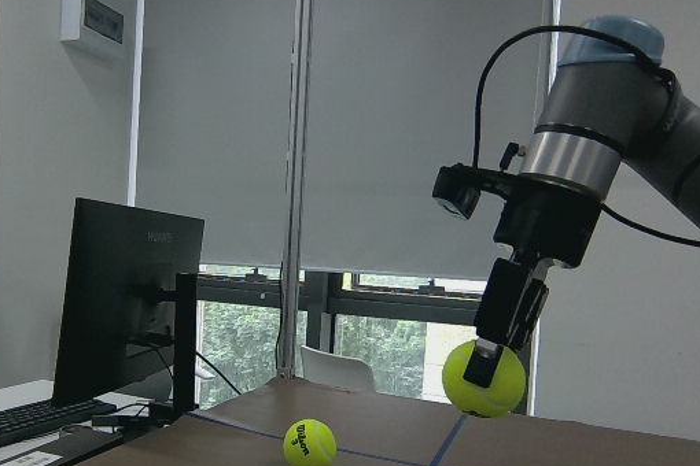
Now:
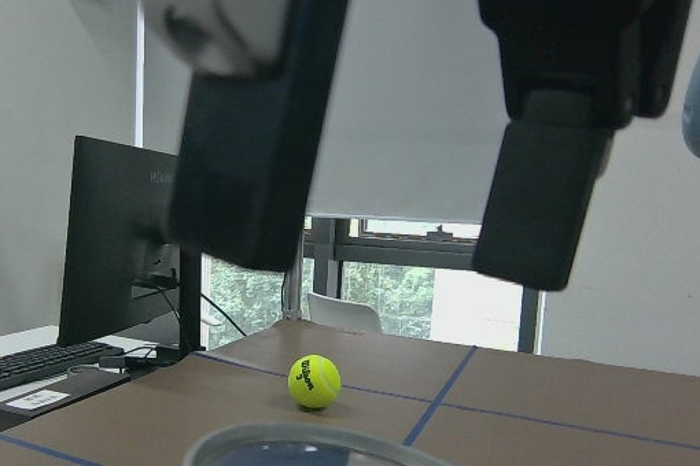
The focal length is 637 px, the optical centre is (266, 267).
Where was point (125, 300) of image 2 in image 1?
[120, 358]
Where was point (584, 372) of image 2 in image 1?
[578, 435]
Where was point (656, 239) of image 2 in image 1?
[645, 296]
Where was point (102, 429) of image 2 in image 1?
out of view
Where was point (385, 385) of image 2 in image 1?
[380, 449]
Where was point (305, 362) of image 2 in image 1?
[300, 427]
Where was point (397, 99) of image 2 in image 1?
[389, 156]
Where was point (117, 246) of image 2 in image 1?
[113, 304]
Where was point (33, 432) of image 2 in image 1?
out of view
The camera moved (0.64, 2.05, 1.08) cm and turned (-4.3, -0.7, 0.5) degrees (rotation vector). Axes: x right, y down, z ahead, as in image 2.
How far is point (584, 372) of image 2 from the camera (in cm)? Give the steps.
In image 1: (578, 435)
Lens distortion: small
Without the rotation = (578, 435) rotated by (4.3, 0.7, -0.5) degrees = (584, 383)
Parallax in y = 383 − 372 = 11 px
Pixels from centre = 383 − 267 = 116 px
Depth = (focal length × move down − pixels from centre × move ahead) ÷ parallax = (637 × 2.05 − 116 × 1.08) ÷ 11 = (1305.85 − 125.28) ÷ 11 = 1180.57 ÷ 11 = 107.3 cm
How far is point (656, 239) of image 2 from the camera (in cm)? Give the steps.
In image 1: (645, 296)
Lens distortion: small
Without the rotation = (645, 296) rotated by (4.3, 0.7, -0.5) degrees = (655, 245)
Parallax in y = 245 − 239 = 6 px, too small to triangulate
Estimated depth ≈ 214.9 cm
